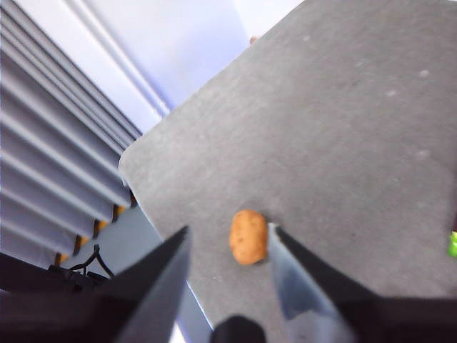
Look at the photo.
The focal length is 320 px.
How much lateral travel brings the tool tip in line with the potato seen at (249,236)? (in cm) Right: 2.5 cm.
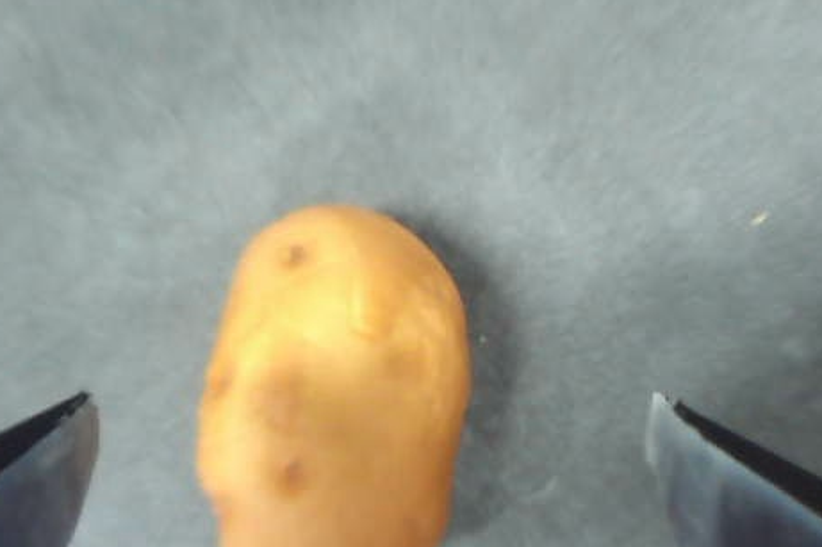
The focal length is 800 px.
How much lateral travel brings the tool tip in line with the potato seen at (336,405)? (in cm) Left: 1.1 cm.
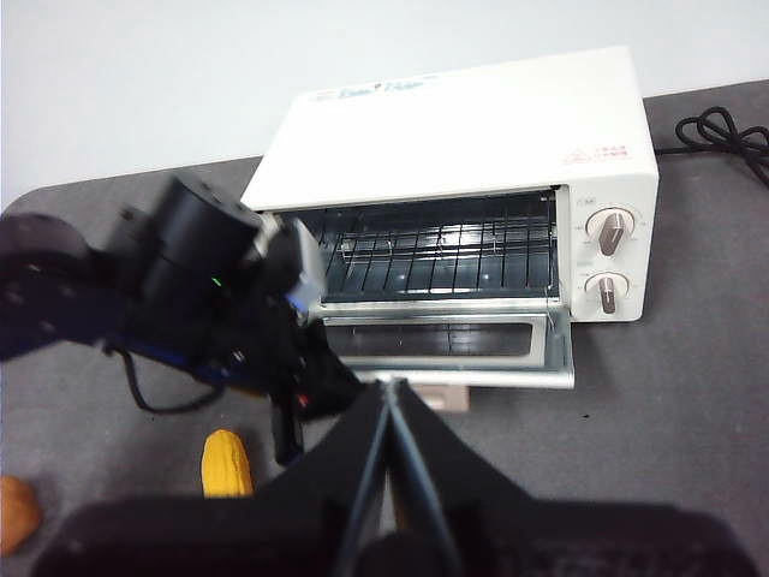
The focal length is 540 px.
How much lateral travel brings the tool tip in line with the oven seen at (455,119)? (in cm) Right: 6.0 cm.
